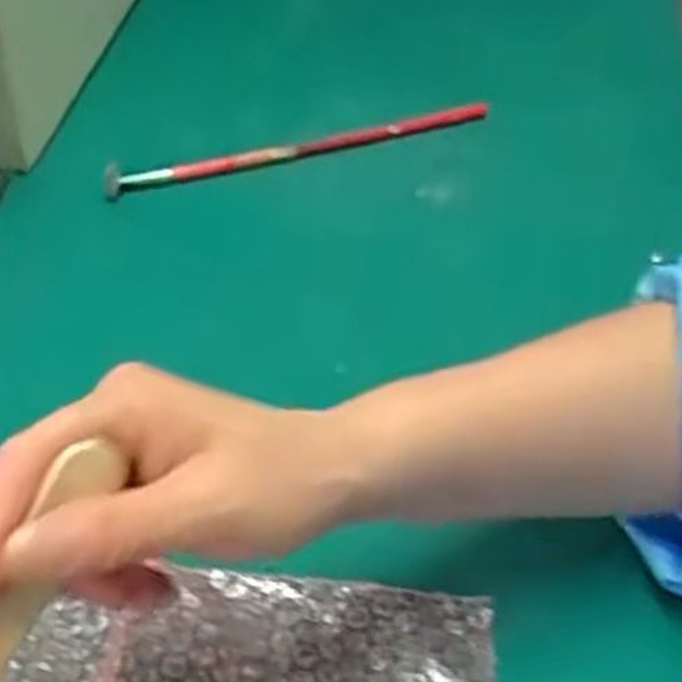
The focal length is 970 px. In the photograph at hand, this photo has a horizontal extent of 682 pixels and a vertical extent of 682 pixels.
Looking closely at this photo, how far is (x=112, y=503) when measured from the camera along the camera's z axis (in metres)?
0.261

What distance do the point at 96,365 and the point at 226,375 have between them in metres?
0.114

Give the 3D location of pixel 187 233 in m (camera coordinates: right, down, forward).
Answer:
(-0.110, -0.075, 0.690)

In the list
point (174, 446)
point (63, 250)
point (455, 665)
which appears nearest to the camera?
point (174, 446)

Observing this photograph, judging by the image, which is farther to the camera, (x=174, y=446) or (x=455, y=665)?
(x=455, y=665)

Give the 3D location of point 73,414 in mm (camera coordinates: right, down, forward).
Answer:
(-76, 21, 270)

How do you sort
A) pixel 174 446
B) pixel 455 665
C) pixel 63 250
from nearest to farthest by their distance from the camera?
pixel 174 446
pixel 455 665
pixel 63 250

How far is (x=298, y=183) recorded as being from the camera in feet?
2.037

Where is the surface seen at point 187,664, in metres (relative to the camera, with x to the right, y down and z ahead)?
(-0.059, 0.123, 0.355)

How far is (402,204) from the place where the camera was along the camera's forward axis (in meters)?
0.615

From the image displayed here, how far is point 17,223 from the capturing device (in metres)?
0.750

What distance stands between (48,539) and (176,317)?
51.2cm

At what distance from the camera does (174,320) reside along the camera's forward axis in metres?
0.759

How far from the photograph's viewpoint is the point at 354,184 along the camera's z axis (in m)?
0.615

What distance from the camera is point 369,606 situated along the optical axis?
1.275 ft

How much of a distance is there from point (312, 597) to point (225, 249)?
0.350 metres

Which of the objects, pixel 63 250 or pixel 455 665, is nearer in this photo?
pixel 455 665

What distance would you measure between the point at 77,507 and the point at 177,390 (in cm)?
4.8

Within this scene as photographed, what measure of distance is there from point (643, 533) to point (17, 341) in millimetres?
561

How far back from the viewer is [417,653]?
1.228 ft

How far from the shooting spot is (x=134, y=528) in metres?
0.260

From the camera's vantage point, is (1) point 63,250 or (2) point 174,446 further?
(1) point 63,250

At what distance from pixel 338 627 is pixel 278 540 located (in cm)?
12.1
